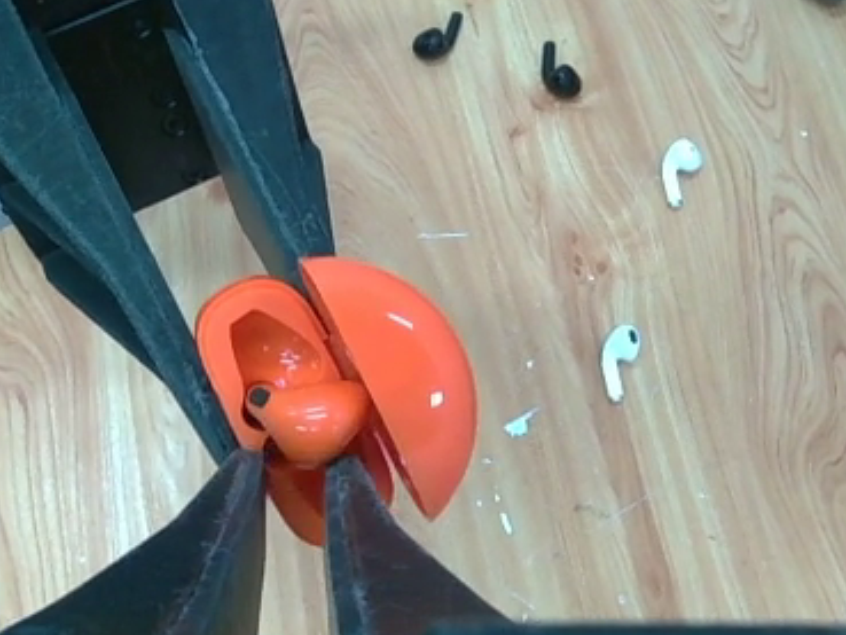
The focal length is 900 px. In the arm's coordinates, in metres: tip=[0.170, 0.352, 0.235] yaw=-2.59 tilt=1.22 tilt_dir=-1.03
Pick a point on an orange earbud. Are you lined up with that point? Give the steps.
Orange earbud: pixel (310, 420)
Where the gripper would land if it went straight down: (293, 473)
Gap right in the image ≈ 0.003 m
Gap up in the image ≈ 0.005 m
Image right, in the arm's axes = (cos(yaw), sin(yaw)) = (cos(-2.59), sin(-2.59)) = (-0.852, -0.524)
Image up, in the arm's axes = (-sin(yaw), cos(yaw)) = (0.524, -0.852)
Move = gap right · image right + gap up · image up = 0.003 · (-0.852, -0.524) + 0.005 · (0.524, -0.852) = (0.000, -0.006) m
Target = tip + move = (0.170, 0.352) + (0.000, -0.006) = (0.170, 0.346) m
Length of the move = √(0.000² + (-0.006)²) = 0.006 m
Lined up (within 0.02 m)? 0.006 < 0.02, so yes
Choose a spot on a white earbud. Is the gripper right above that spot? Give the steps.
White earbud: pixel (684, 157)
Where the gripper would land if it went straight down: (293, 473)
Gap right in the image ≈ 0.176 m
Gap up in the image ≈ 0.200 m
Image right, in the arm's axes = (cos(yaw), sin(yaw)) = (cos(-2.59), sin(-2.59)) = (-0.852, -0.524)
Image up, in the arm's axes = (-sin(yaw), cos(yaw)) = (0.524, -0.852)
Move = gap right · image right + gap up · image up = 0.176 · (-0.852, -0.524) + 0.200 · (0.524, -0.852) = (-0.045, -0.263) m
Target = tip + move = (0.170, 0.352) + (-0.045, -0.263) = (0.125, 0.089) m
Length of the move = √((-0.045)² + (-0.263)²) = 0.267 m
Lined up (within 0.02 m)? 0.267 ≥ 0.02, so no
